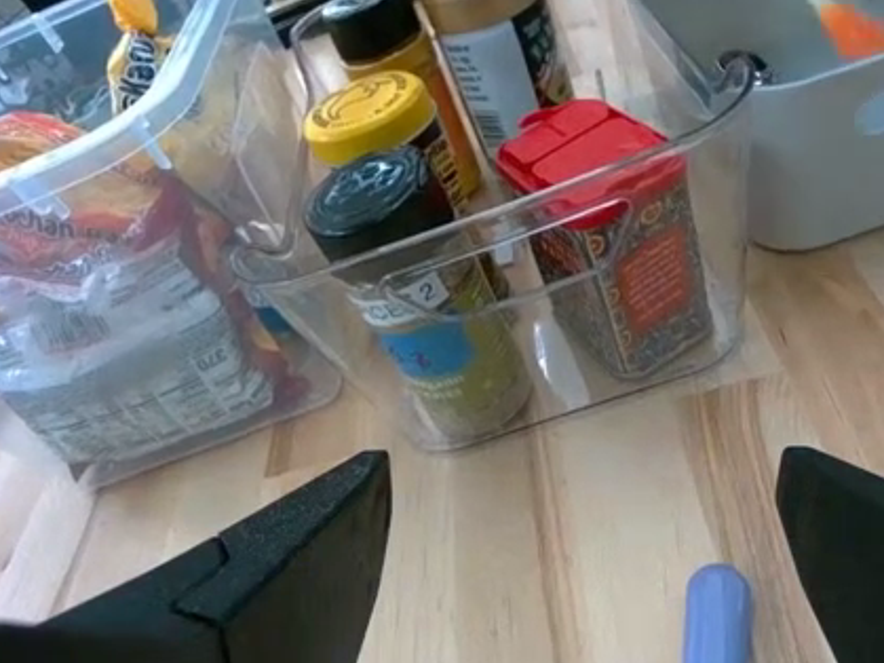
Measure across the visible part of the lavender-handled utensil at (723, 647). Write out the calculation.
Actual size ≈ 1.8 cm
Opposite edges: (682, 646), (749, 649)
Size in the image = √((749 - 682)² + (649 - 646)²) = 67 px
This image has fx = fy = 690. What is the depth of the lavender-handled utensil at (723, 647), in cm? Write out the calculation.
Depth = focal length × actual size / size in the image = 690 × 1.8 / 67 = 18.5 cm
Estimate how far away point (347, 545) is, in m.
0.088
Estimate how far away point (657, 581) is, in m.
0.212
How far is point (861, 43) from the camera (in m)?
0.344
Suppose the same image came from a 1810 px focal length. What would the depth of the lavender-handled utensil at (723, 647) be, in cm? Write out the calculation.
Depth = focal length × actual size / size in the image = 1810 × 1.8 / 67 = 48.6 cm
